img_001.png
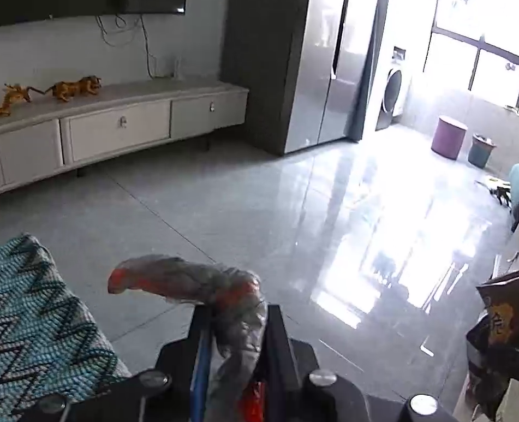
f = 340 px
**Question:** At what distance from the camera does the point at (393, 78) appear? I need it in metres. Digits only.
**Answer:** 2.93

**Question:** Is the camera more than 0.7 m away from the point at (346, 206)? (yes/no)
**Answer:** yes

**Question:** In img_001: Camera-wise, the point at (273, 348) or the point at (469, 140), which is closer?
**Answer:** point at (273, 348)

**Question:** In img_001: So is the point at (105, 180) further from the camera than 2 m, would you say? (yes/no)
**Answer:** no

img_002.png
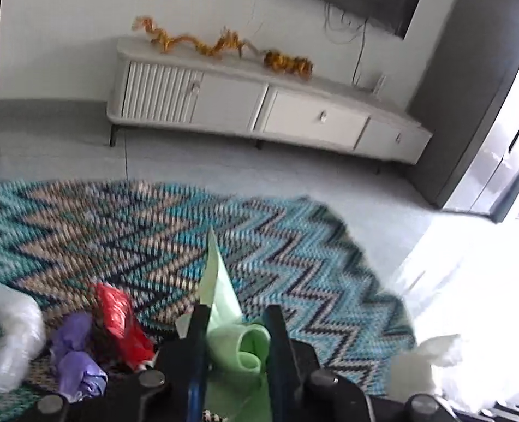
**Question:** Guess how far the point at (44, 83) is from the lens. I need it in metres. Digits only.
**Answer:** 1.23

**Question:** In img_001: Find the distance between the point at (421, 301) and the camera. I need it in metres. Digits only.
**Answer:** 1.16

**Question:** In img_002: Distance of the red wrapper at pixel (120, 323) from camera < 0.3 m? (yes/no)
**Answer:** yes

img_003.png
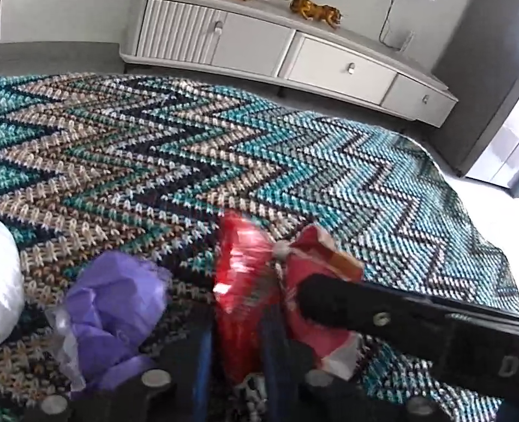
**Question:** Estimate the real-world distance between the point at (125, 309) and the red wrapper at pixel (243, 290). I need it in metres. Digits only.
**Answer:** 0.04

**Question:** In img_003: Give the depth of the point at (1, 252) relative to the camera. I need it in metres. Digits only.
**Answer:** 0.09

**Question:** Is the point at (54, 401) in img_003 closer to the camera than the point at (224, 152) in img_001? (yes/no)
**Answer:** yes

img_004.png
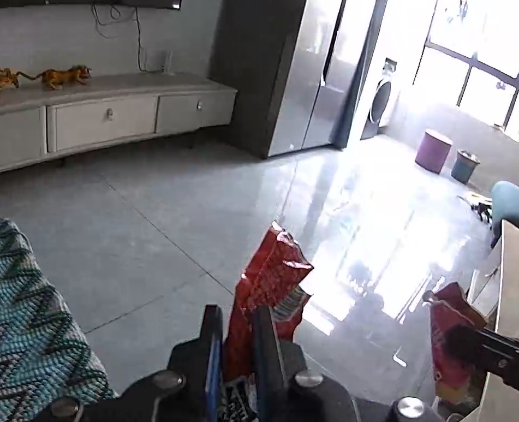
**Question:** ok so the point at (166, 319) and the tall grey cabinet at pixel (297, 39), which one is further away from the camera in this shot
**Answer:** tall grey cabinet at pixel (297, 39)

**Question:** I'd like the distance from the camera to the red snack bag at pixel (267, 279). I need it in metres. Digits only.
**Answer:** 0.13

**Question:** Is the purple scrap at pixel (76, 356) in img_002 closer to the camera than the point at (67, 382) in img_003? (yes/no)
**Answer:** no

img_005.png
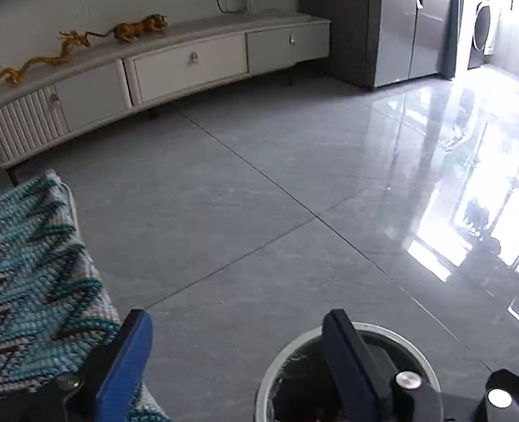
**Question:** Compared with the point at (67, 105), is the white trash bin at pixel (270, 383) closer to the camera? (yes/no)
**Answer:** yes

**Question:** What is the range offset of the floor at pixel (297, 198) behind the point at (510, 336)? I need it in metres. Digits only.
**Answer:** 0.41

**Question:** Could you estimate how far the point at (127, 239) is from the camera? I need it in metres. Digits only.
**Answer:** 0.94

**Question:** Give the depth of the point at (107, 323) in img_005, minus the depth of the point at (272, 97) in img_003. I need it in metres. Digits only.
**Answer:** -1.25

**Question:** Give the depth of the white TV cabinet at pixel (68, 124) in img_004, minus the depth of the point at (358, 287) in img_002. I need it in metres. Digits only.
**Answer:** 0.94

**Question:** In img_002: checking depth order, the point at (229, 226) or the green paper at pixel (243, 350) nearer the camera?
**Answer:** green paper at pixel (243, 350)

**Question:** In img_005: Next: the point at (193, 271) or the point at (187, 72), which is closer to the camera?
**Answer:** point at (193, 271)

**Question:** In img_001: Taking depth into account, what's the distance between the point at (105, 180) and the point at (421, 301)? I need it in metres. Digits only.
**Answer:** 1.54

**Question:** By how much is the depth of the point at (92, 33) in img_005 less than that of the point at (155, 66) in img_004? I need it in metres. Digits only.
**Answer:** 0.56

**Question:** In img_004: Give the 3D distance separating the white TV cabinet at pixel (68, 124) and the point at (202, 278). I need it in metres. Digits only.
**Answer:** 0.93

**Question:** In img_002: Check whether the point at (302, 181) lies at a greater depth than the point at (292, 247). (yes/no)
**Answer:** yes

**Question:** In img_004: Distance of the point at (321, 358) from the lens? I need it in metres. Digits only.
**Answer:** 0.93

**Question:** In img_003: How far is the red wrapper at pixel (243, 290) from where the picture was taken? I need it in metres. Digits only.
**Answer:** 0.12

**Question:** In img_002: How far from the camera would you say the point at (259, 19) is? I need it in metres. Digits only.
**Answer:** 1.40

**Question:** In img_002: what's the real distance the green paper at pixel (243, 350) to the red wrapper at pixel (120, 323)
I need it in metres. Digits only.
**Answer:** 0.13

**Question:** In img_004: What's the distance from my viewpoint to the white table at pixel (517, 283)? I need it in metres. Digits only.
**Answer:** 0.75

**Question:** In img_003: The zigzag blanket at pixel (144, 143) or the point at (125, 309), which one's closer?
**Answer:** point at (125, 309)

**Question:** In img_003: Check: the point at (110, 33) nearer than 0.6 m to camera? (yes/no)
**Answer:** no

